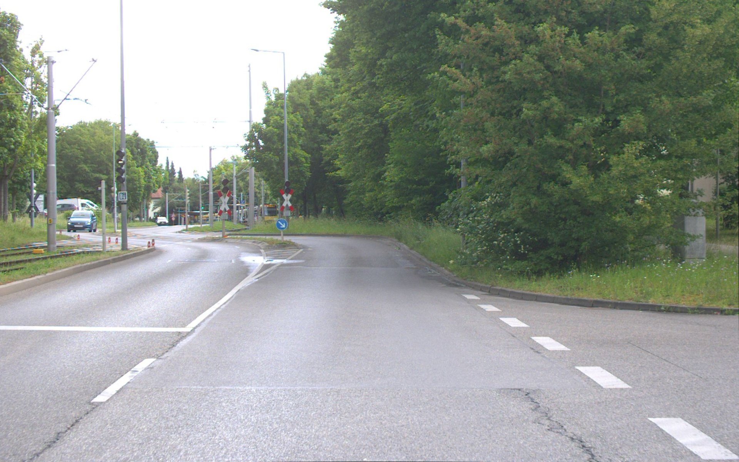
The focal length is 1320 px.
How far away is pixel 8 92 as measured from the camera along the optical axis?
5800cm

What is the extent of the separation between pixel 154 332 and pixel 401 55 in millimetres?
16413

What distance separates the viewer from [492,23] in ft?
93.9

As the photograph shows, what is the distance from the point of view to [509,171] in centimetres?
3134

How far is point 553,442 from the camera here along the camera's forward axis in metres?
8.67

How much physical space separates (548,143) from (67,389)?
50.3ft

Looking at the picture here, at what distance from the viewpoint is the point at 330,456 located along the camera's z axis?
8.25 meters

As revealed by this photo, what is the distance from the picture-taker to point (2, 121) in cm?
5899

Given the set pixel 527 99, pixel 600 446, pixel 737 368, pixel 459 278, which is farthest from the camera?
pixel 459 278

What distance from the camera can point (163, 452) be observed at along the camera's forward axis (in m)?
8.27

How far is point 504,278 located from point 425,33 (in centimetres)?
730

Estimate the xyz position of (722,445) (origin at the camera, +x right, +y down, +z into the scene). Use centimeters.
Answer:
(231, 141, 857)

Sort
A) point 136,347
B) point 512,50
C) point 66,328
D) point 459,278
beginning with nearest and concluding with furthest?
point 136,347 → point 66,328 → point 459,278 → point 512,50

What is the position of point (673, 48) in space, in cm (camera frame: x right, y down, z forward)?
(579, -334, 2496)

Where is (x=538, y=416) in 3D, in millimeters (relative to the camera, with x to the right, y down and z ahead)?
(1258, 1388, 9671)

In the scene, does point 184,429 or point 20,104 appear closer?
point 184,429

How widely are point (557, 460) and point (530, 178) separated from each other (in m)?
18.6

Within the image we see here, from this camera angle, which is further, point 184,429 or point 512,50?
point 512,50

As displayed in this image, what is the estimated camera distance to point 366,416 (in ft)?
31.7

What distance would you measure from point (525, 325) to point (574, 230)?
8.34 m

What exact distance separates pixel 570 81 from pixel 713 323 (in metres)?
8.89

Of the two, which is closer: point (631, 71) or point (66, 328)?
point (66, 328)

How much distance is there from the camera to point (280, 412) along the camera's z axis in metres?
9.90
